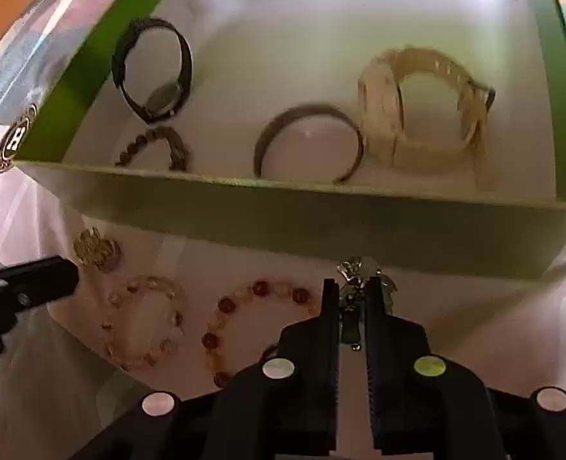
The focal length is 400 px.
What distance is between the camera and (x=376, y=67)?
0.17m

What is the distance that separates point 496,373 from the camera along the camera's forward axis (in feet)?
0.45

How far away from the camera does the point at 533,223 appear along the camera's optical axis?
0.321 ft

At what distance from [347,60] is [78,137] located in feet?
0.60

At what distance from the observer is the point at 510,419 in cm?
6.0

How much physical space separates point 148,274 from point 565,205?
20.1 centimetres

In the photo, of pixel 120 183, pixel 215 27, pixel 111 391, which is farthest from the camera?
pixel 215 27

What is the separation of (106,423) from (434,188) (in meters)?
0.21

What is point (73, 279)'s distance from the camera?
184 millimetres

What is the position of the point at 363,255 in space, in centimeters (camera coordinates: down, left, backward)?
(1.1, -3.3, -16.1)

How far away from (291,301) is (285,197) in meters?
0.07

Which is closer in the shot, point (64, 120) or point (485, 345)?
point (485, 345)

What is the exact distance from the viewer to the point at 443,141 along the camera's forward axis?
0.18 meters

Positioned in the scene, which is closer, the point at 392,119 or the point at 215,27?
the point at 392,119

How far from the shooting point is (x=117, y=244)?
0.23 meters

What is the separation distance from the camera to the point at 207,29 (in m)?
0.29

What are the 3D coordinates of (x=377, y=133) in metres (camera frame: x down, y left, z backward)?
(-0.041, -0.040, -0.164)
